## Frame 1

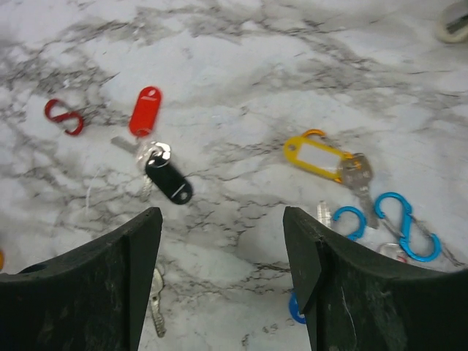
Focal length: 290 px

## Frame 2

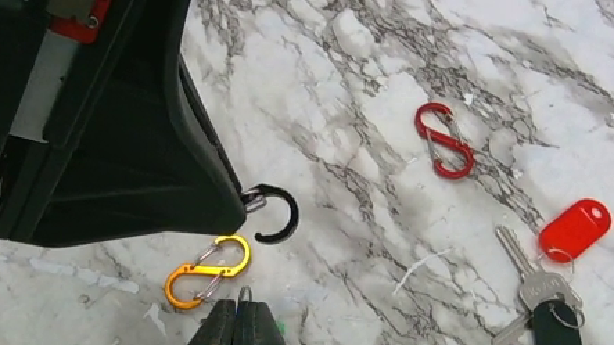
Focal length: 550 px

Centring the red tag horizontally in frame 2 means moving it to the left.
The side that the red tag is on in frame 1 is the left.
